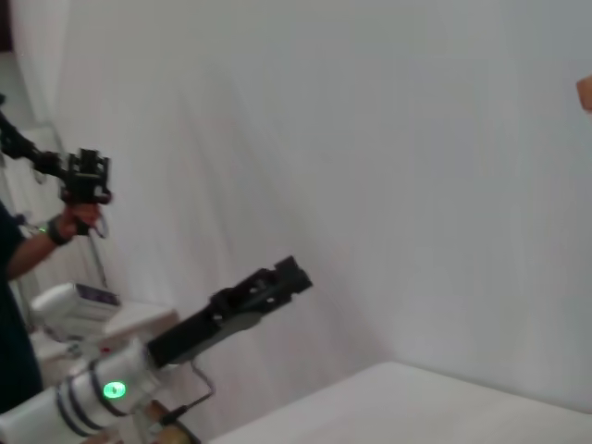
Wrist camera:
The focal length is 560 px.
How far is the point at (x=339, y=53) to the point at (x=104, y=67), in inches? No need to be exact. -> 48in
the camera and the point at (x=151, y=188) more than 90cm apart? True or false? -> true
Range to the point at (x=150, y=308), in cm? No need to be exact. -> 206cm
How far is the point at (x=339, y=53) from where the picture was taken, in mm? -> 798mm
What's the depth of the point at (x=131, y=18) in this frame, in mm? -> 1480mm
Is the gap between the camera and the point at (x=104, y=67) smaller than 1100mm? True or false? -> false
